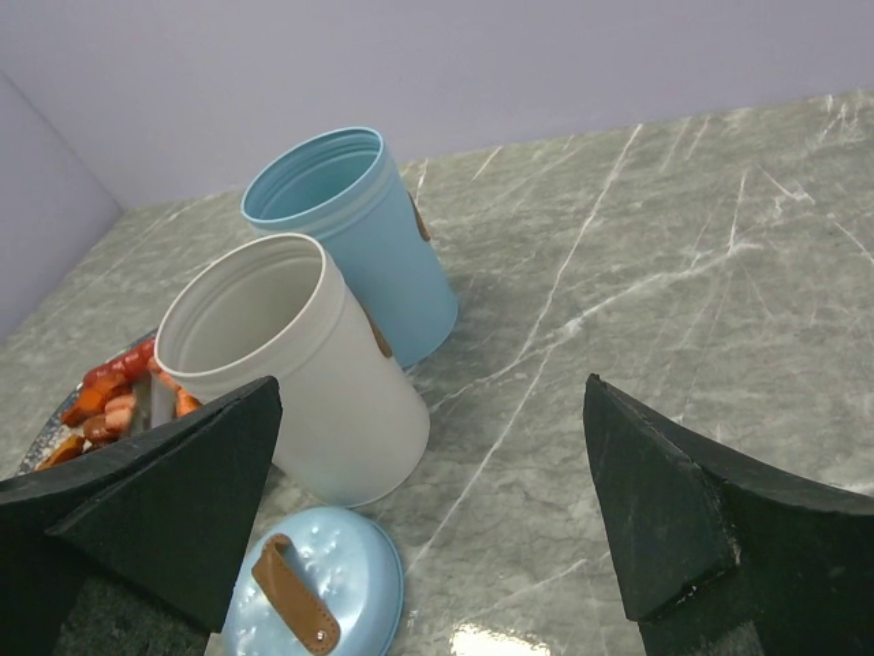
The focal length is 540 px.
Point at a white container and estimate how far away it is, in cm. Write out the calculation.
Position in the image: (271, 310)
Opposite edges: (205, 270), (408, 473)
Size in the image = √((408 − 205)² + (473 − 270)²) = 287 px
Real size ≈ 18.2 cm
Depth = focal length × real size / size in the image = 540 × 18.2 / 287 = 34.2 cm
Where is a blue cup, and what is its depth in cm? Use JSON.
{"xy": [332, 208], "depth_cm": 32.6}
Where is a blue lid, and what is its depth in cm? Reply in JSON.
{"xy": [342, 554], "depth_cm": 31.0}
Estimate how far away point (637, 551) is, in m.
0.105
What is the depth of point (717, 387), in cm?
33.1
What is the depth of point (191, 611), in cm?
10.0
